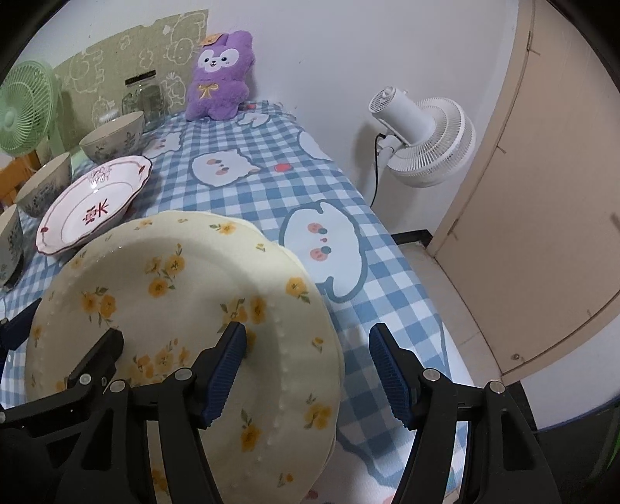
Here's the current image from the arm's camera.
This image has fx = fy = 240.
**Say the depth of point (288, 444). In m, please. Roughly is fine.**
0.07 meters

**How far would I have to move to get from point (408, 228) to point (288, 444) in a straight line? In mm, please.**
1240 millimeters

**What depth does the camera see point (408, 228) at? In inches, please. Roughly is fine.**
46 inches

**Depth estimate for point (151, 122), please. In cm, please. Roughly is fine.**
36 centimeters

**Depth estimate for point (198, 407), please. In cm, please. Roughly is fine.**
6 centimeters

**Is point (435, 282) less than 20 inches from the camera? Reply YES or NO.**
NO

